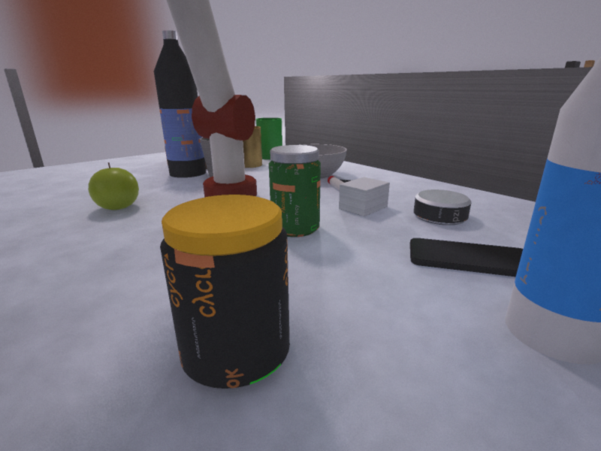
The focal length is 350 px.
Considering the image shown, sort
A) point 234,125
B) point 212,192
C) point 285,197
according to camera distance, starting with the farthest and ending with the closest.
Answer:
point 212,192, point 234,125, point 285,197

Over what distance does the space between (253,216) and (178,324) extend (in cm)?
9.2

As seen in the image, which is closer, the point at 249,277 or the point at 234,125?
the point at 249,277

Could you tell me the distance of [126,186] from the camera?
587mm

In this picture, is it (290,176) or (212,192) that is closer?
(290,176)

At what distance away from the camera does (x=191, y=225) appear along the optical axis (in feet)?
0.710

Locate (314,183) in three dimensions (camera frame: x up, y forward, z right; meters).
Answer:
(0.058, 0.475, 0.019)

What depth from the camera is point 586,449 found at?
0.208m

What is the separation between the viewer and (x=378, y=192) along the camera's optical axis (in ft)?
1.916

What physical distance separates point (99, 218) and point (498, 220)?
2.138ft

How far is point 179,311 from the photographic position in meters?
0.231

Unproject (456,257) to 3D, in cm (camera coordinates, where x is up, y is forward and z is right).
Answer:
(-3.9, 42.1, 19.0)

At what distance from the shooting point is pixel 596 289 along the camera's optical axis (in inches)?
9.74

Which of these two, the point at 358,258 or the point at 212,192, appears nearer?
the point at 358,258

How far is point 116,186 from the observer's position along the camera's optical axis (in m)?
0.576

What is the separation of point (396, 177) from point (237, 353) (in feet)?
2.203

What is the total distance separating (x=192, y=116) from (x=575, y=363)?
23.68 inches

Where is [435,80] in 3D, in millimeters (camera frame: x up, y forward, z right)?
(374, 894, 349)

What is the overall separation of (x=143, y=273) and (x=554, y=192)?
0.407m

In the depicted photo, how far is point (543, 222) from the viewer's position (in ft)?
0.868

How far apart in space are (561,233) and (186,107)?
73.4 centimetres

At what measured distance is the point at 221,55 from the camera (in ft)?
1.783

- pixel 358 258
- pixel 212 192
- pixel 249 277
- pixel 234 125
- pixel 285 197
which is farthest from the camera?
pixel 212 192
